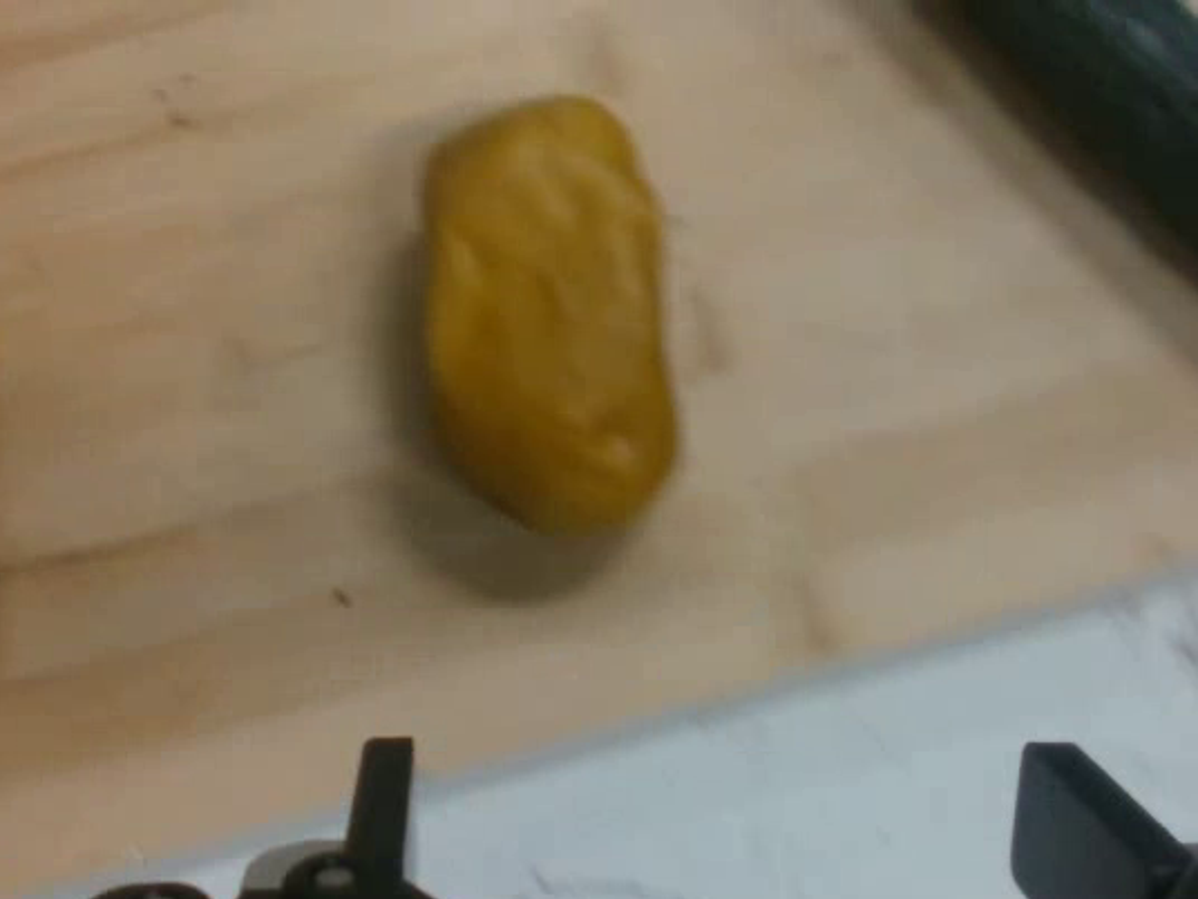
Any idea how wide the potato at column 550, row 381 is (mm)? 49 millimeters
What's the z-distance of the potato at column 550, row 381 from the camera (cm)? 27.7 centimeters
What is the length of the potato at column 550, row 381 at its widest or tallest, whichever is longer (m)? 0.094 meters
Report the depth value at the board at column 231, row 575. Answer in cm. 31.0 centimeters
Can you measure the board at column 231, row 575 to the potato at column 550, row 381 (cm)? 8.9 centimeters
